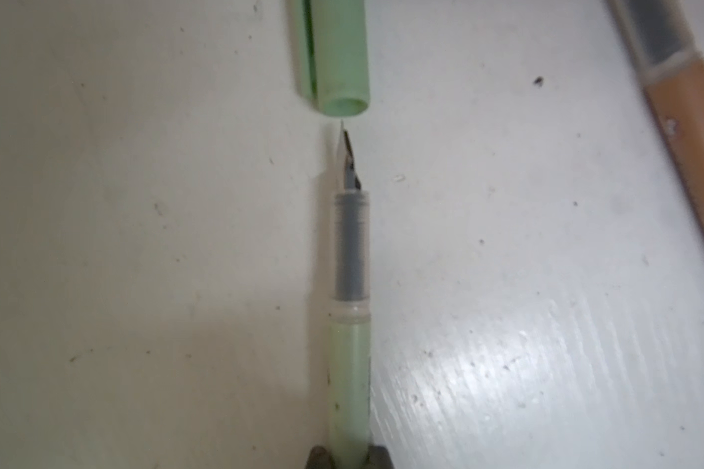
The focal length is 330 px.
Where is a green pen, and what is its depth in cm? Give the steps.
Pixel: (349, 353)
Edges: (329, 351), (369, 351)
Apparent span = 369 - 329 = 40 px
Actual span ≈ 1.1 cm
Depth = focal length · actual span / apparent span = 330 · 1.1 / 40 = 9.1 cm
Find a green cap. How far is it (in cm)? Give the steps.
Pixel: (329, 1)
Edges: (296, 49), (366, 45)
Apparent span = √((366 - 296)² + (49 - 45)²) = 70 px
Actual span ≈ 1.8 cm
Depth = focal length · actual span / apparent span = 330 · 1.8 / 70 = 8.5 cm
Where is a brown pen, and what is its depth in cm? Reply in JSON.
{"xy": [670, 63], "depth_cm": 8.8}
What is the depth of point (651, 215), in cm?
9.8
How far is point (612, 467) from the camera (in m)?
0.10
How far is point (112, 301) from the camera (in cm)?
8.9
